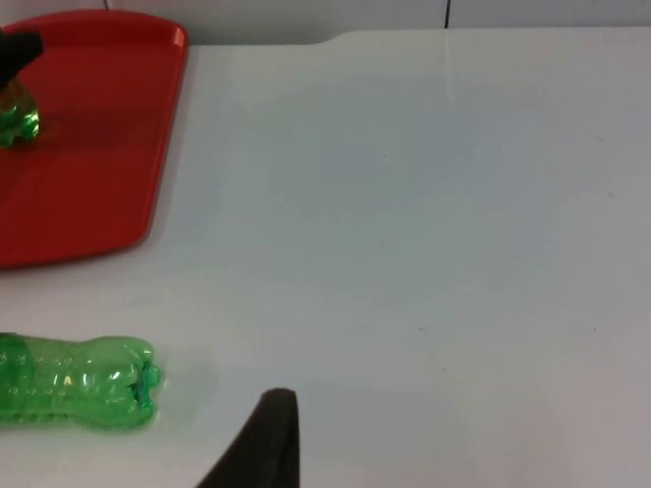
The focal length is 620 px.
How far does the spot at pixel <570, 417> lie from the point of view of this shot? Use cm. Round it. About 41 cm
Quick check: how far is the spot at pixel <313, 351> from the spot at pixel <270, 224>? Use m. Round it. About 0.13 m
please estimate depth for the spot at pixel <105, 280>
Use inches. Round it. About 20 in
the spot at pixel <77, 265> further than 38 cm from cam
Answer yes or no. Yes
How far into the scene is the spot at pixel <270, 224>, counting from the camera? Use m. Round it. About 0.53 m
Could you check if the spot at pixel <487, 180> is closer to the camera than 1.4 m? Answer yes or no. Yes
